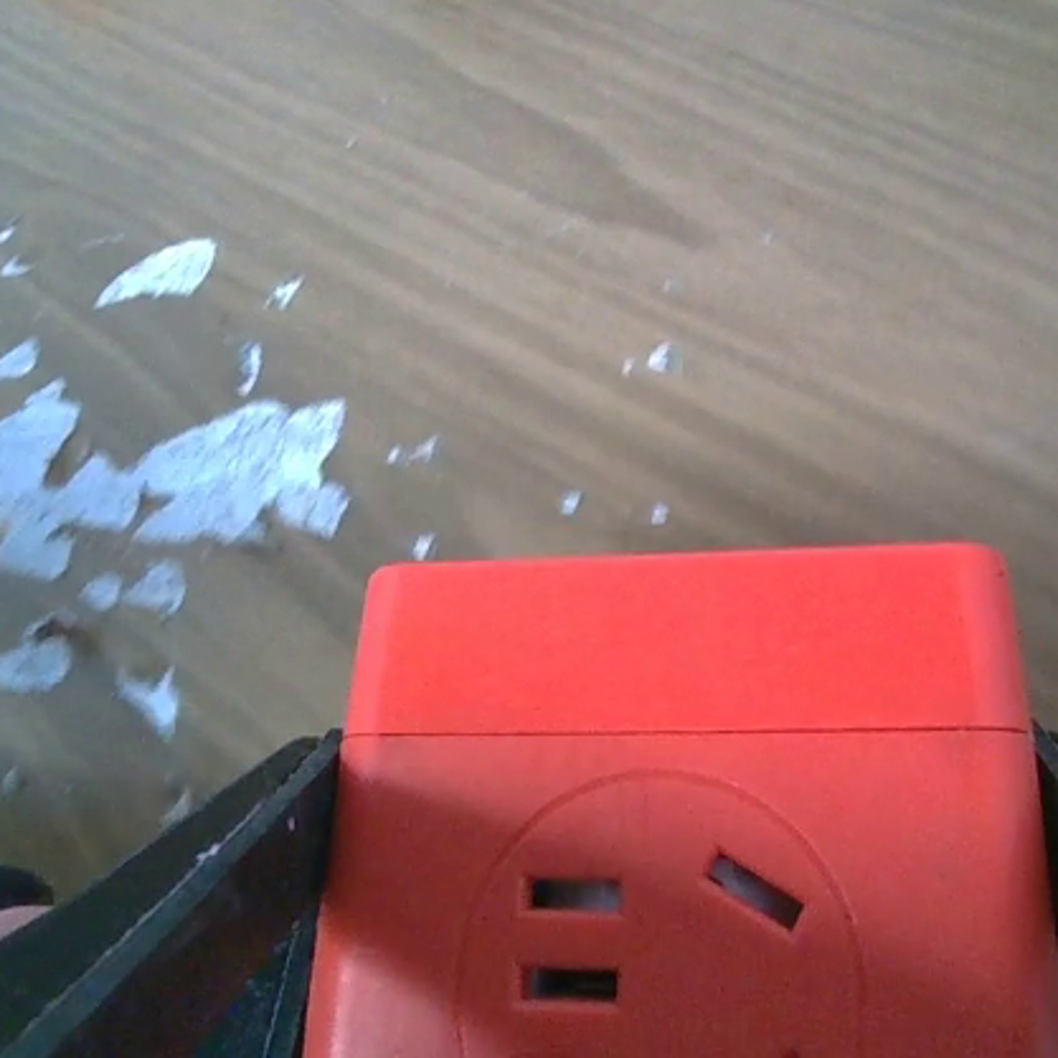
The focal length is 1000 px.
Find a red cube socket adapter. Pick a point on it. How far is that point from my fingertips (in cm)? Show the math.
Where the fingertips would meet: pixel (681, 794), depth ~ 9.6 cm
Red cube socket adapter: pixel (676, 805), depth ~ 7.8 cm
Forward = object depth - fingertip depth = 7.8 - 9.6 = -1.8 cm
Right of the fingertips ~ -0.1 cm
Down from the fingertips ~ -0.5 cm
Distance = sqrt(forward**2 + right**2 + down**2) = sqrt((-1.8)**2 + (-0.1)**2 + (-0.5)**2) = 1.9 cm
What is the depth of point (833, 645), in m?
0.082
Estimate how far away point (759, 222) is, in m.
0.175
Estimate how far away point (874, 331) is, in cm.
16.1
